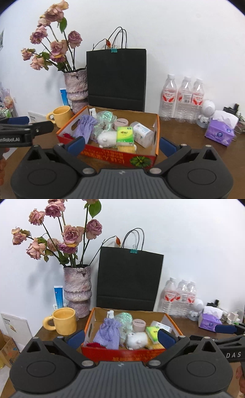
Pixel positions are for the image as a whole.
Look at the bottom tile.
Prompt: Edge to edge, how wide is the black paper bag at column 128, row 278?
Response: Approximately 9.8 inches.

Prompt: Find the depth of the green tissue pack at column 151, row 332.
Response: Close to 13.6 inches.

